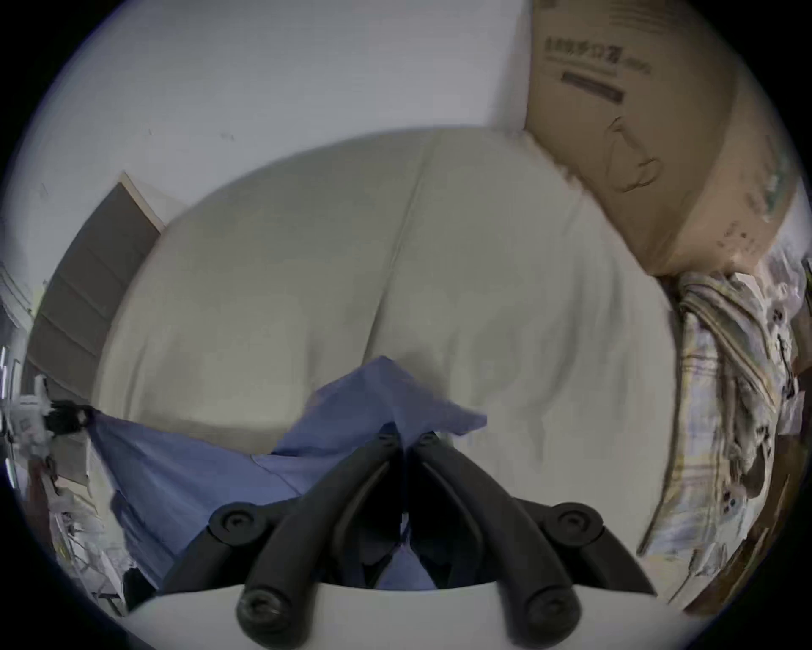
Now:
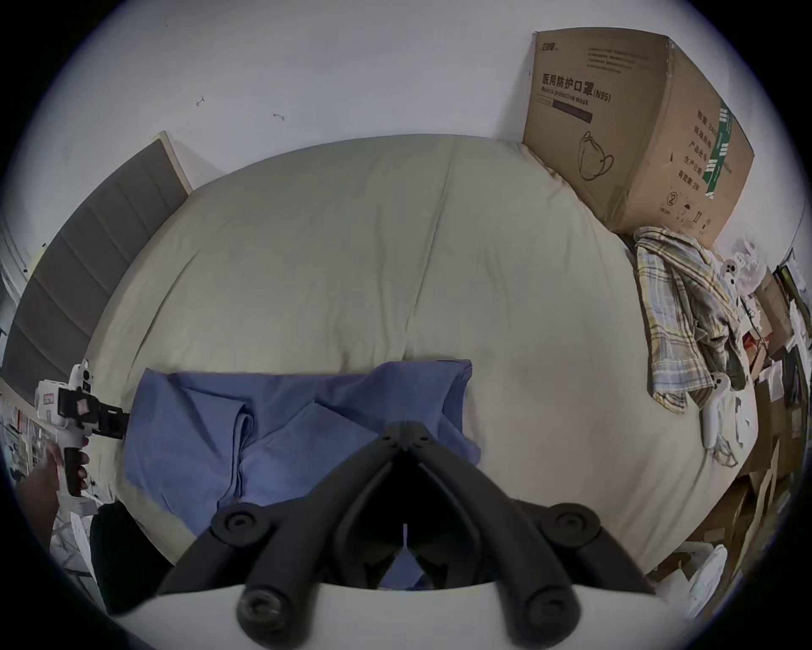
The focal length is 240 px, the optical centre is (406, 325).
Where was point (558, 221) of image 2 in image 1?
[577, 280]
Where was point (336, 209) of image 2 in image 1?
[259, 287]
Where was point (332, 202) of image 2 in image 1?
[258, 271]
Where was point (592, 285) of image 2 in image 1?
[612, 416]
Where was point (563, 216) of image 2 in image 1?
[585, 266]
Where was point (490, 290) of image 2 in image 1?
hidden
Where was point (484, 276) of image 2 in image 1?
hidden
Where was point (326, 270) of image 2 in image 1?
[239, 405]
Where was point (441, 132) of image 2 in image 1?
[421, 125]
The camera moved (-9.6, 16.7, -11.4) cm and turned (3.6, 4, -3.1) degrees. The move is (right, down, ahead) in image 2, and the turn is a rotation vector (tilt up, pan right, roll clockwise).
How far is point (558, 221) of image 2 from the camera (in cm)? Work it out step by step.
Match in image 1: (577, 280)
Lens distortion: too large to triangulate
Estimated depth ≈ 36.5 cm
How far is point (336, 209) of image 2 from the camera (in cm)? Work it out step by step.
Match in image 1: (259, 287)
Lens distortion: too large to triangulate
Estimated depth ≈ 39.7 cm
